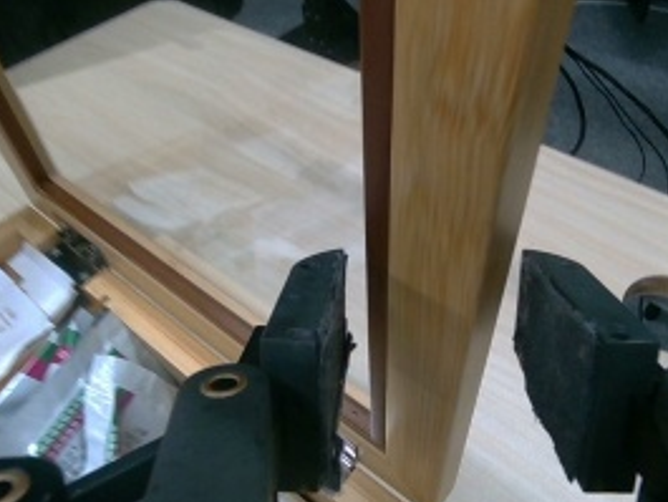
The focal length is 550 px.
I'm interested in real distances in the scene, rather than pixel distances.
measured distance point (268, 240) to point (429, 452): 22.6 centimetres.
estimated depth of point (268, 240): 33.8 centimetres.
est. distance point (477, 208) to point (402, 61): 2.2 centimetres.
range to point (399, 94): 7.1 centimetres.
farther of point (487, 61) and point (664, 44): Point (664, 44).
